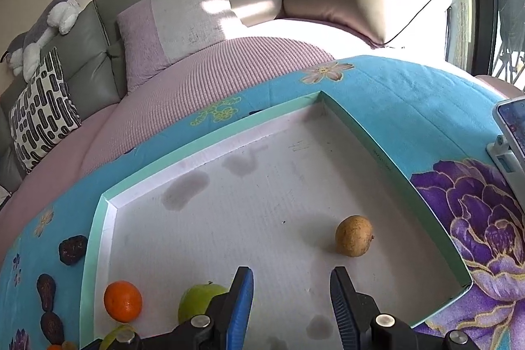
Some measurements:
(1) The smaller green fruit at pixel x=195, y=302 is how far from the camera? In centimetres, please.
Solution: about 14 centimetres
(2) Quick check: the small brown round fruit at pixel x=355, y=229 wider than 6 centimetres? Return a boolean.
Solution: false
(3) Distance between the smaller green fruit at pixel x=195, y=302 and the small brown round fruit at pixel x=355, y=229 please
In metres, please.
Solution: about 0.11 metres
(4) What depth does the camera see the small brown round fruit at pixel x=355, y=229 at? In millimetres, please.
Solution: about 152 millimetres
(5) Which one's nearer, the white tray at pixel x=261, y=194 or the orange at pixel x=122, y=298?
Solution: the orange
